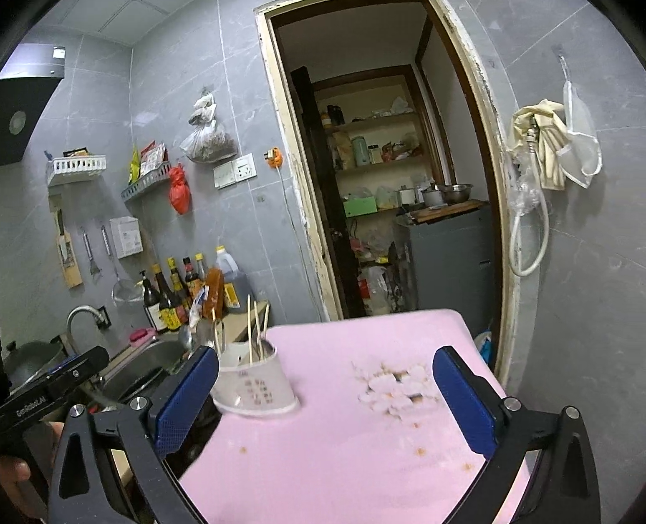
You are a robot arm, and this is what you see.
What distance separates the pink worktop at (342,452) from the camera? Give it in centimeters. 28.4 cm
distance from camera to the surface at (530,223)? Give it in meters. 0.676 m
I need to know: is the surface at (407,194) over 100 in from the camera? no
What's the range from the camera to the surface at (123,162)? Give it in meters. 0.845 m
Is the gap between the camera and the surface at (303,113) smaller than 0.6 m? no
